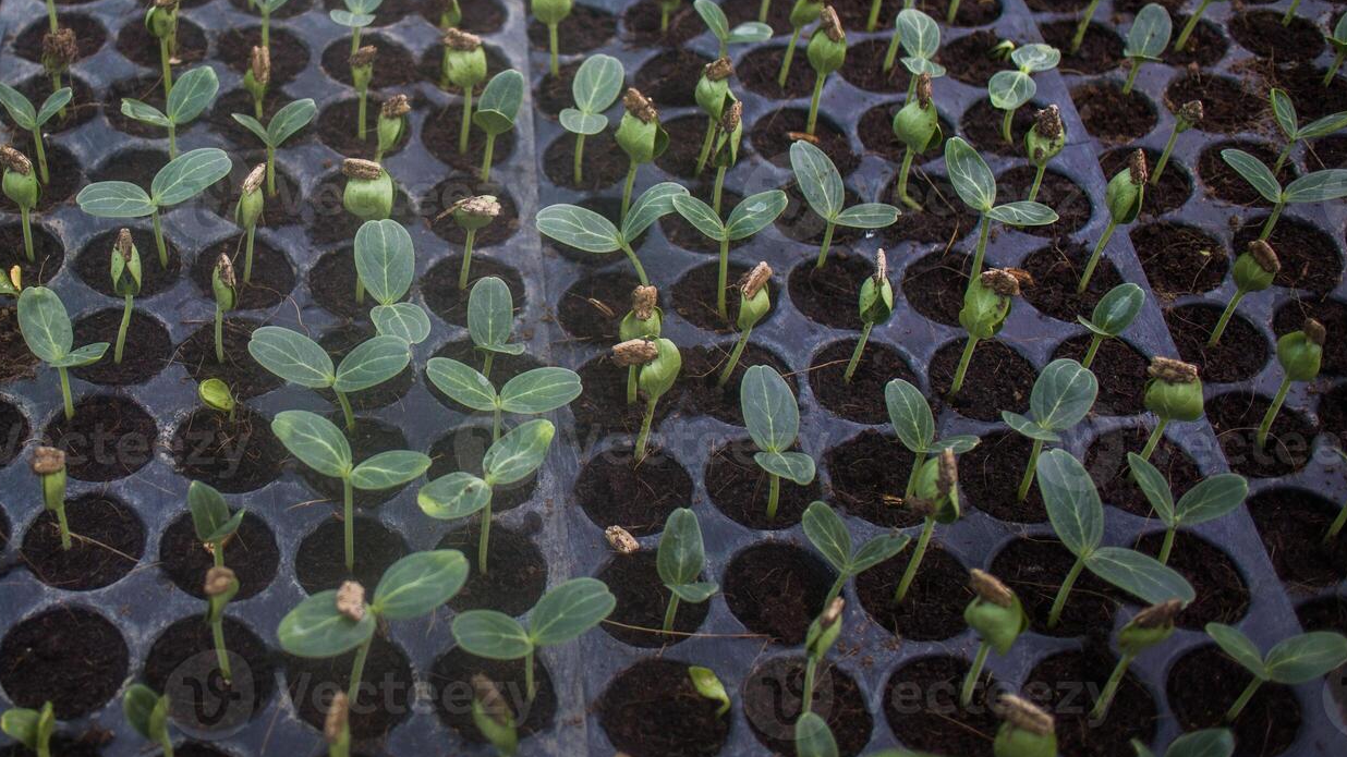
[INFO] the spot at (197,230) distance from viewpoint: 70.3 cm
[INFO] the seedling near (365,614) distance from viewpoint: 56.3 cm
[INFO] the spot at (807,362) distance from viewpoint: 67.1 cm
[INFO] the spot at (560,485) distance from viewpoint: 63.6 cm
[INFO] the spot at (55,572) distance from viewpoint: 60.8 cm
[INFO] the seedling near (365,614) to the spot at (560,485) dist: 9.5 cm
